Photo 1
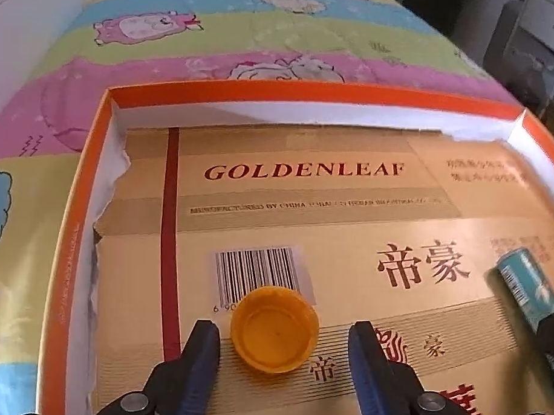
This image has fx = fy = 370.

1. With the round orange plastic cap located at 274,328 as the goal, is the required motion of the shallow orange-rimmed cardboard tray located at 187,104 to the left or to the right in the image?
right
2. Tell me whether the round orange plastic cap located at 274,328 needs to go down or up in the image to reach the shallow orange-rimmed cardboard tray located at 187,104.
up
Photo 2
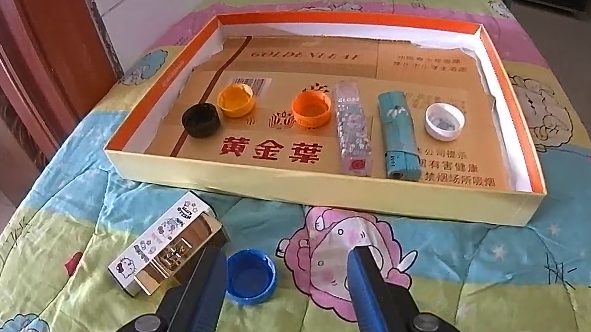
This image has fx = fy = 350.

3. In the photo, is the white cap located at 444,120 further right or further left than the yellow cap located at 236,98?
right
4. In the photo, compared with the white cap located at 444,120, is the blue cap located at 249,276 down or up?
down
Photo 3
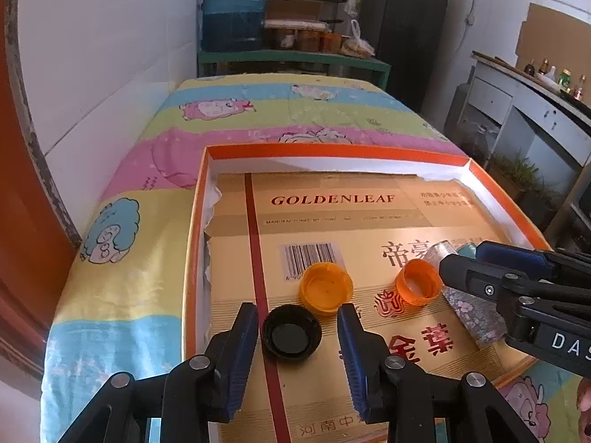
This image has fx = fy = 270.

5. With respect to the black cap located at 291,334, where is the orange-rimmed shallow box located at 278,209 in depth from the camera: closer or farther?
farther
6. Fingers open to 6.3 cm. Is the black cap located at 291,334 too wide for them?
no
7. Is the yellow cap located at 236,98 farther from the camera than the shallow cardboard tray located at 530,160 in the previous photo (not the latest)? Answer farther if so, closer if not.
farther
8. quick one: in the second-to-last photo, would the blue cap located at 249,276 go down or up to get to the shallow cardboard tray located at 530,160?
up
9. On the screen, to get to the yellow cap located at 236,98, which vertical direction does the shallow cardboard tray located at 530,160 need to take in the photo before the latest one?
up
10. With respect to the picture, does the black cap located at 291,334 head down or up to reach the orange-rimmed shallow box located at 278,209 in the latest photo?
up
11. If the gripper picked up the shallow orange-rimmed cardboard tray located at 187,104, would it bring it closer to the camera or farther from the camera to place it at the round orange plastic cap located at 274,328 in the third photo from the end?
closer
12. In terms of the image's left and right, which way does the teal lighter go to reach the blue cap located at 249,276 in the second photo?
left
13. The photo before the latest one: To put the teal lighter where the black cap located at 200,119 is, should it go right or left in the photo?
left
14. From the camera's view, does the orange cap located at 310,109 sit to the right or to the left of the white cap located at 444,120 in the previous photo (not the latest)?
left
